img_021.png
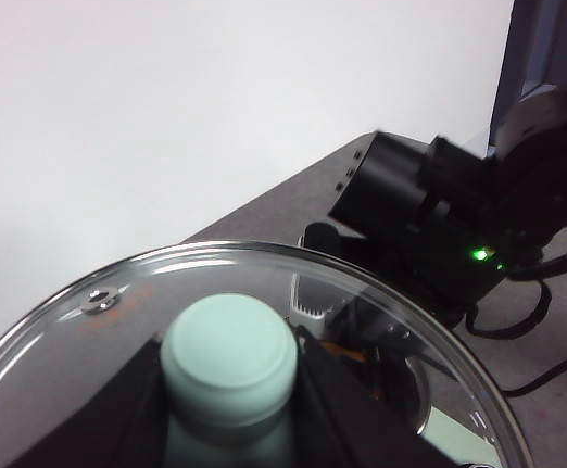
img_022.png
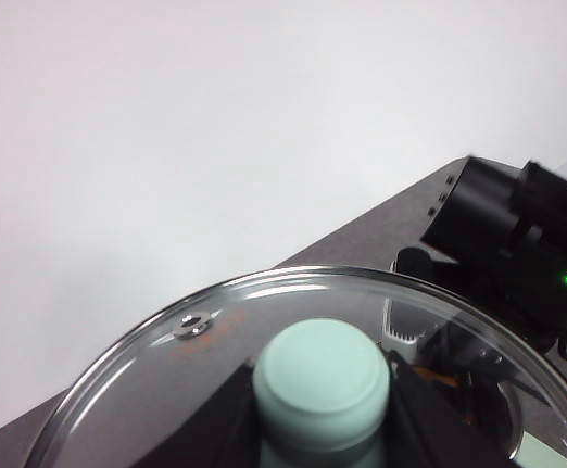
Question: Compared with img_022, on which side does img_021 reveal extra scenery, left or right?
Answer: right

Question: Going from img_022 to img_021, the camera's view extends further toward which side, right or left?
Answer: right

